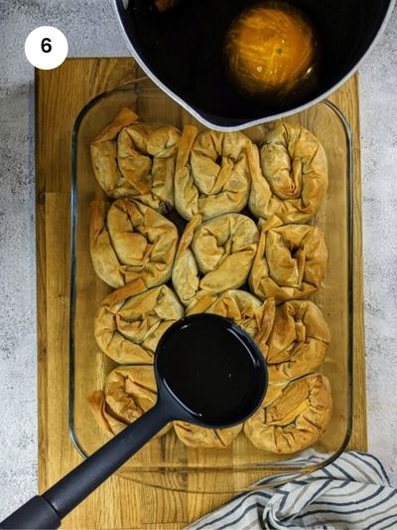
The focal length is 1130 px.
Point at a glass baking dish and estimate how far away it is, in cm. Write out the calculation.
Location: (90, 292)
Edges: (192, 116), (221, 489)
Span in pixels = √((221 - 192)² + (489 - 116)²) = 374 px
Real span ≈ 33.7 cm
Depth = focal length · real span / span in pixels = 1130 · 33.7 / 374 = 101.8 cm
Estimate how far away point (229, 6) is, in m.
0.804
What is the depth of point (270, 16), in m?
0.808
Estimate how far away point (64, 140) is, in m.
1.063
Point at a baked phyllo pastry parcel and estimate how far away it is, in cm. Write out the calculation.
Location: (137, 160)
Edges: (111, 122), (170, 208)
Span in pixels = √((170 - 111)² + (208 - 122)²) = 104 px
Real span ≈ 9.2 cm
Depth = focal length · real span / span in pixels = 1130 · 9.2 / 104 = 100.0 cm
